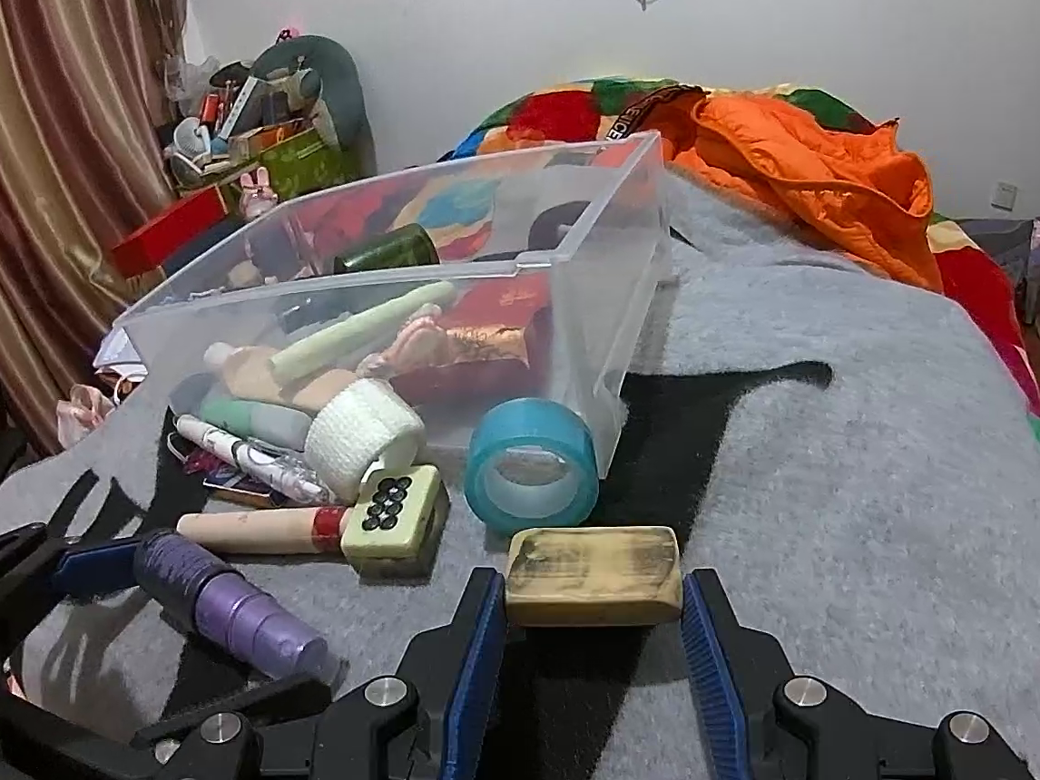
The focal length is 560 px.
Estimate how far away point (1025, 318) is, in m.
1.24
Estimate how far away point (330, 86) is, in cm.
148.0
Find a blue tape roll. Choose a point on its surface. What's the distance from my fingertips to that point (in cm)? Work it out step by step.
Where the fingertips would meet: pixel (592, 602), depth ~ 12.9 cm
Blue tape roll: pixel (510, 506), depth ~ 15.8 cm
Forward = object depth - fingertip depth = 15.8 - 12.9 = 2.9 cm
Right of the fingertips ~ -2.3 cm
Down from the fingertips ~ -2.0 cm
Total distance = sqrt(forward**2 + right**2 + down**2) = sqrt(2.9**2 + (-2.3)**2 + (-2.0)**2) = 4.2 cm
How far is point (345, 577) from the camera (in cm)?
16.4
